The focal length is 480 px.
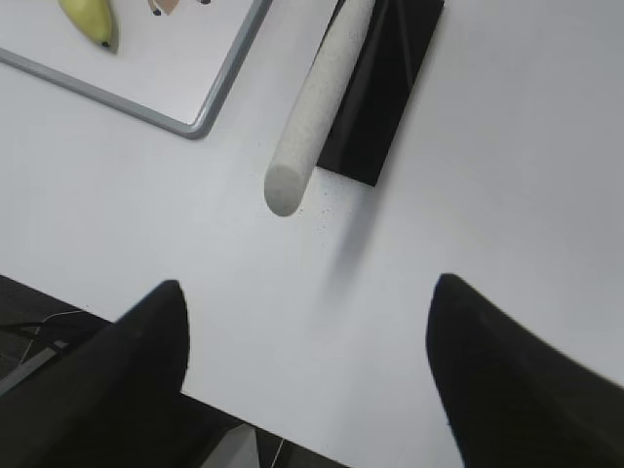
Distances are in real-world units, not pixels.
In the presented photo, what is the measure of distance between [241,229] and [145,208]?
0.074 meters

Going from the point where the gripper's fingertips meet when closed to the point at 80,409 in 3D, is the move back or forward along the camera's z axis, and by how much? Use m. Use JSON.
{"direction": "back", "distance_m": 0.053}

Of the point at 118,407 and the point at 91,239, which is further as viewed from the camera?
the point at 91,239

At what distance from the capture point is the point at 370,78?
323mm

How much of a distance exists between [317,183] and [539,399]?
0.973 ft

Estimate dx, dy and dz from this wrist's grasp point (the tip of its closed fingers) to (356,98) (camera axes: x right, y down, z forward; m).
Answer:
(0.027, -0.096, 0.169)

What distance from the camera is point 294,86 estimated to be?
0.375 meters

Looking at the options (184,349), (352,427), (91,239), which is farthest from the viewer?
(91,239)

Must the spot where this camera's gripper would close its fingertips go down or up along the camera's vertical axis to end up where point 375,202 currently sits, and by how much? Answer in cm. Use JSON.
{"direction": "up", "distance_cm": 3.6}

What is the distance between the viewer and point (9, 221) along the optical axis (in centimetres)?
36.0

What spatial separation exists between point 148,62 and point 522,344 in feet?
1.184

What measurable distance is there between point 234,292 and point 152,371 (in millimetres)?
253

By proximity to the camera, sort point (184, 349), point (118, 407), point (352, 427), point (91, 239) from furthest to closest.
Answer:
1. point (91, 239)
2. point (352, 427)
3. point (184, 349)
4. point (118, 407)

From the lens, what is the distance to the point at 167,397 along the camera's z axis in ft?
0.347

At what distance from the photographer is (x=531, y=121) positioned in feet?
1.198

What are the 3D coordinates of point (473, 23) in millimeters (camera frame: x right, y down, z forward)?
(125, -151, 379)

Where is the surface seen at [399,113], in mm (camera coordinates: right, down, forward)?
(65, -78, 364)

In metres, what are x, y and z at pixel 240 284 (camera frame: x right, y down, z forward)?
(-0.054, 0.050, 0.348)

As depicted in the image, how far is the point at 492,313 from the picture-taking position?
0.097 m

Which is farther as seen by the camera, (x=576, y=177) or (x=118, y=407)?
(x=576, y=177)

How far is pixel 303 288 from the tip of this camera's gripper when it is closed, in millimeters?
228

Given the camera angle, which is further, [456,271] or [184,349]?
[456,271]

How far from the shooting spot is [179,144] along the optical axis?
0.368 m

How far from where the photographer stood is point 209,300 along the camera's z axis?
347mm

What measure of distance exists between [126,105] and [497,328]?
0.345 meters

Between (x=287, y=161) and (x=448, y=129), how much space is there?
20.2 centimetres

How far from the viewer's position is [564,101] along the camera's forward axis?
36.7 centimetres
